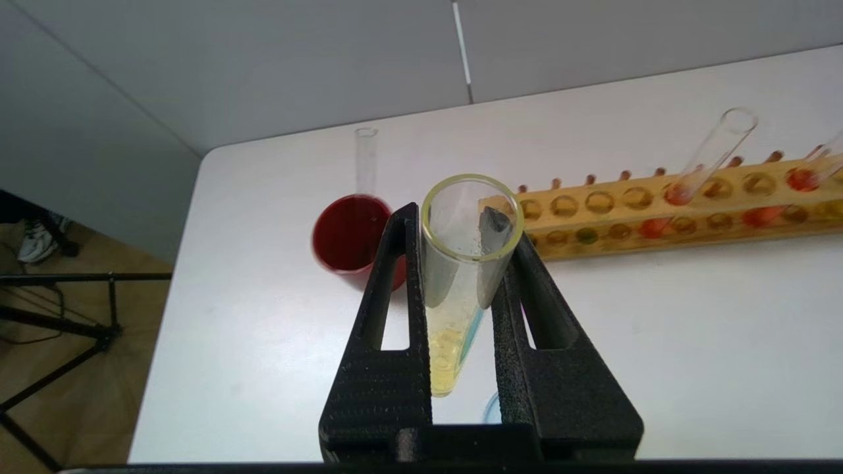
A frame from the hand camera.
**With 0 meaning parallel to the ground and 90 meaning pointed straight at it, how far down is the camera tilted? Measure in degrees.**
62

